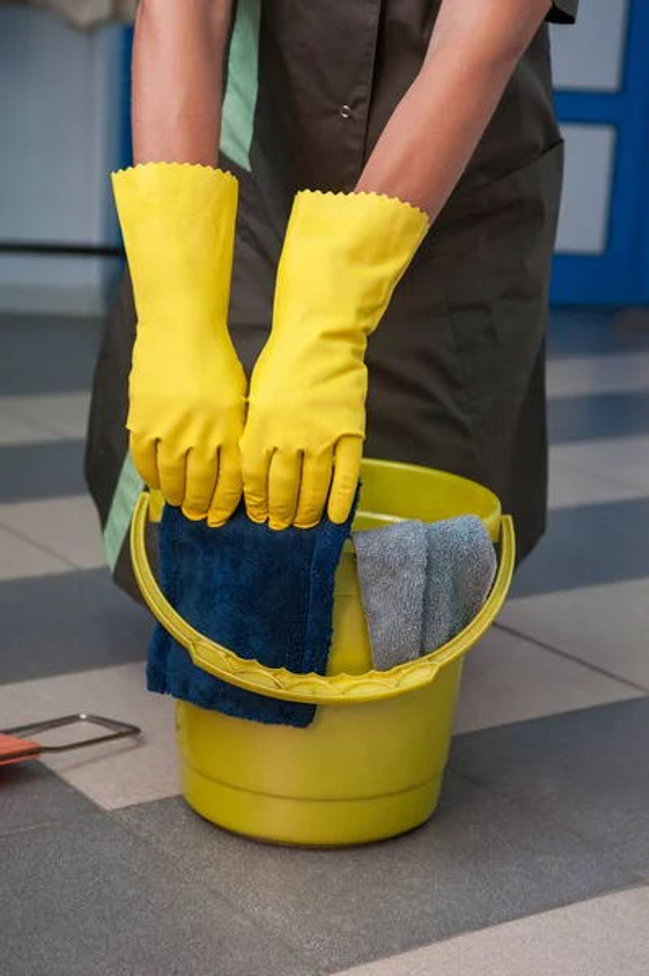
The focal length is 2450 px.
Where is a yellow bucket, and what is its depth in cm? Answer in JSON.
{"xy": [353, 701], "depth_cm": 189.2}
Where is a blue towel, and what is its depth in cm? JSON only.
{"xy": [246, 607], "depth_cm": 189.3}
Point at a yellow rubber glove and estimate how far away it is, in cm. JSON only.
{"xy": [184, 335], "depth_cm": 186.8}
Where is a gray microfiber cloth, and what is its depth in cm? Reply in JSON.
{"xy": [422, 584], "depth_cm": 190.1}
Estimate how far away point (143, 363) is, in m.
1.882
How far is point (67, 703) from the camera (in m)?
2.265
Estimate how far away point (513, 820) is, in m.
2.056
